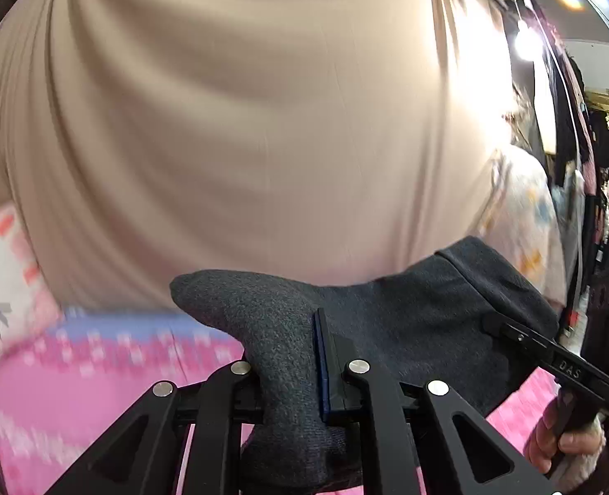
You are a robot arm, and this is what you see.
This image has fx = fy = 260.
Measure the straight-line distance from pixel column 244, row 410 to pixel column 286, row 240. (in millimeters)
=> Just about 480 millimeters.
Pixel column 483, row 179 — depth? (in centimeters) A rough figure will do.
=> 66 centimeters, roughly.
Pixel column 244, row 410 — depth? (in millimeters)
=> Somewhere near 66 millimeters.
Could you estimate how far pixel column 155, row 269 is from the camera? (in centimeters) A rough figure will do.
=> 49 centimeters.
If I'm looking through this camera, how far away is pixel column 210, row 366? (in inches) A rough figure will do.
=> 17 inches, roughly.
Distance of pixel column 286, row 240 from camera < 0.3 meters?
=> Nope
